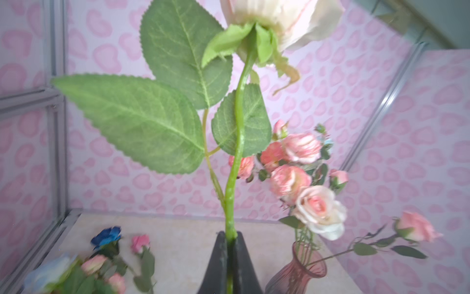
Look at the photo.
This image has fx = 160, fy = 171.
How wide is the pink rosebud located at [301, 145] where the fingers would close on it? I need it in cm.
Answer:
~6.6 centimetres
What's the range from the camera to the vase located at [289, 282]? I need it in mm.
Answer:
~475 millimetres
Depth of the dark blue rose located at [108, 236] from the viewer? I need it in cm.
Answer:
~49.6 centimetres
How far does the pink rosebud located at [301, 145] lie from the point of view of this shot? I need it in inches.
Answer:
~11.6 inches
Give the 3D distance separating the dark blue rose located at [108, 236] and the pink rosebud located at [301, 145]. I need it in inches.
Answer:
~23.3 inches
